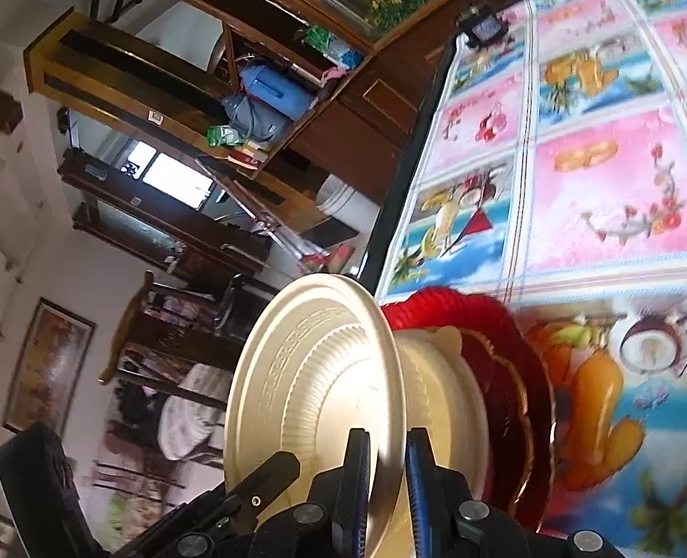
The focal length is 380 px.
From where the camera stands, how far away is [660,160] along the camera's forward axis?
170 millimetres

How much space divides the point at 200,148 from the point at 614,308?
7.372ft

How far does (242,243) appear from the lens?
3.729 metres

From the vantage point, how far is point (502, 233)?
0.859 feet

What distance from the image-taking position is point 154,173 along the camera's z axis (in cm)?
408.1

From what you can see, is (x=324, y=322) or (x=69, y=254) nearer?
(x=324, y=322)

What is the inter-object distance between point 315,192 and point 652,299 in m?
2.188

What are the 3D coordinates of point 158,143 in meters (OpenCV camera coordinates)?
(-1.153, -0.883, 2.057)

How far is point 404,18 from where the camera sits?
1.149 meters

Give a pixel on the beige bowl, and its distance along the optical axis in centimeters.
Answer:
(450,387), 15.2 centimeters

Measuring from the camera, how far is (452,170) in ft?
1.188

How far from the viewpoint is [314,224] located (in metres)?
2.405

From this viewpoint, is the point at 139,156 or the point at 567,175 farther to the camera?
the point at 139,156

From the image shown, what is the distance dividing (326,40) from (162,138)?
4.090ft

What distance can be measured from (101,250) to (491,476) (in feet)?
16.714

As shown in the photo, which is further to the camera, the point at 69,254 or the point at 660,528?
the point at 69,254

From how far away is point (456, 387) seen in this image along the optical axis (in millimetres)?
153

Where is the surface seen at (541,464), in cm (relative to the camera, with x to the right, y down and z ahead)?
(7.9, 7.2, 12.2)
